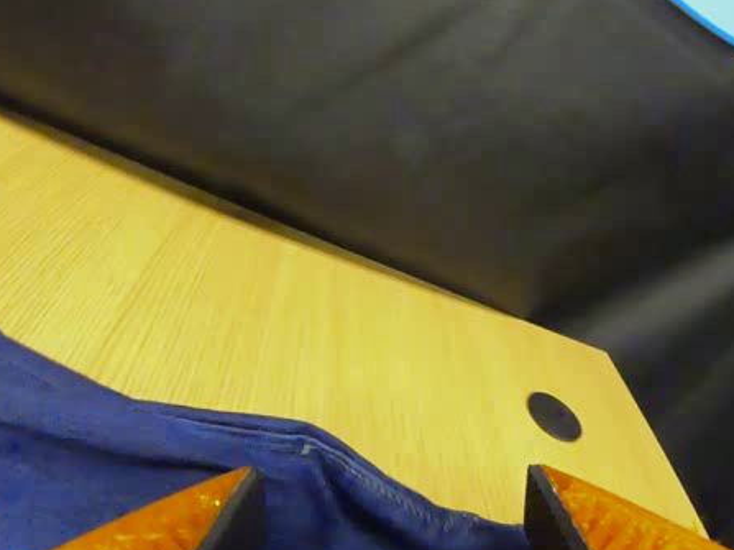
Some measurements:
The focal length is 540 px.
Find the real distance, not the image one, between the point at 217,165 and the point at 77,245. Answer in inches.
5.3 in
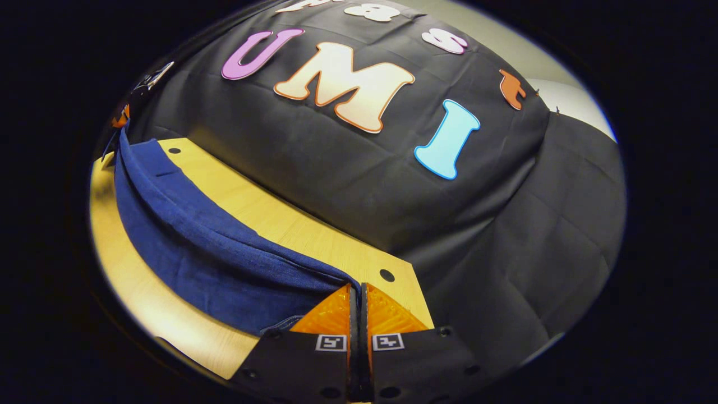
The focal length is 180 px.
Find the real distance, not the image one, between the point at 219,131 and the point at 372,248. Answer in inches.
28.7 in
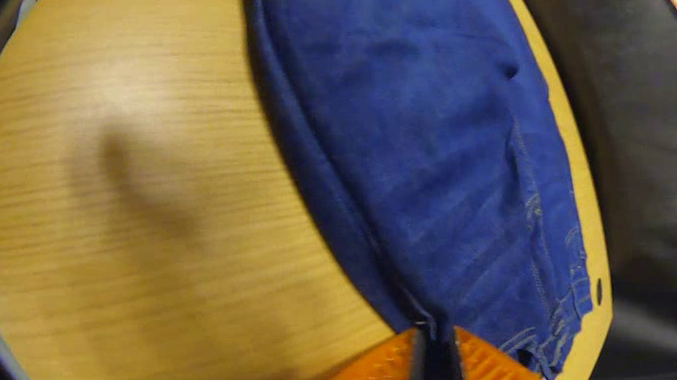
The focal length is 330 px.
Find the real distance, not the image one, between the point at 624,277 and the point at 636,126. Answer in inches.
14.7 in
